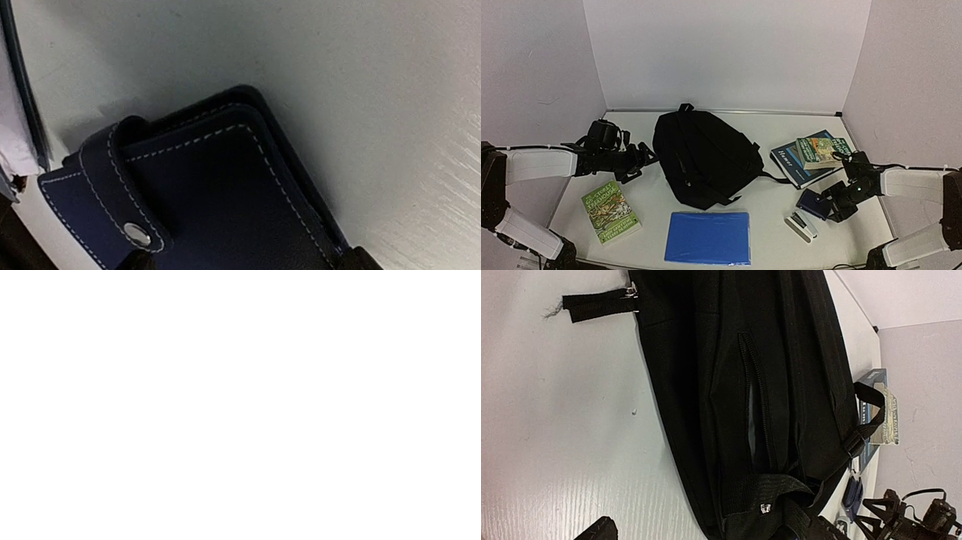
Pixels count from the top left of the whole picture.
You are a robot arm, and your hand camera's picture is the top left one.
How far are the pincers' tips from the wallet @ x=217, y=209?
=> 2.1 centimetres.
